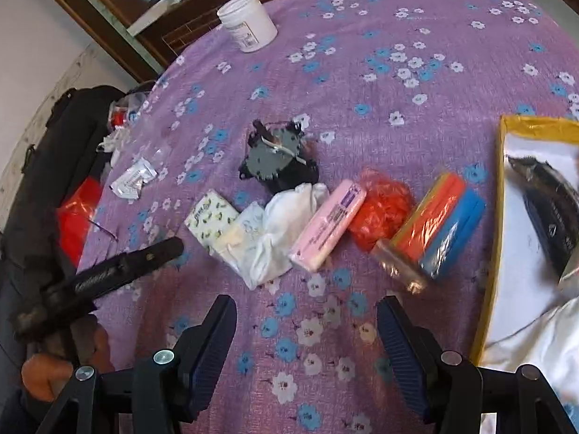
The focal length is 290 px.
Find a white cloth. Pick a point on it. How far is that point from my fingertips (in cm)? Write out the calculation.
Where the fingertips would meet: at (307, 303), depth ≈ 12.9 cm
White cloth: at (253, 247), depth ≈ 25.5 cm
Ahead = object depth − fingertip depth = 25.5 − 12.9 = 12.6 cm
Right of the fingertips ≈ -4.7 cm
Down from the fingertips ≈ -1.6 cm
Distance = √(ahead² + right² + down²) = √(12.6² + (-4.7)² + (-1.6)²) = 13.5 cm
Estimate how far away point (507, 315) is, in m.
0.174
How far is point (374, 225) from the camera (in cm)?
21.8
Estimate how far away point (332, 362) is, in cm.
21.7
